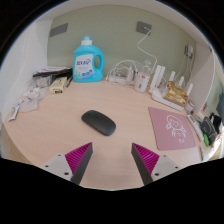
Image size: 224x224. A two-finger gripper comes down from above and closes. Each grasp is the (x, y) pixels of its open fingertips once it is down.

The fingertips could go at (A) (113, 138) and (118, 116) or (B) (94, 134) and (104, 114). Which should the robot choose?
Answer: B

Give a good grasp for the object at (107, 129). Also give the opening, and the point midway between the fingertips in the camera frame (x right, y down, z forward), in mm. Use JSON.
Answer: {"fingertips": [[88, 129], [113, 119]], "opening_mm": 86, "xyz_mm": [-32, 39, 261]}

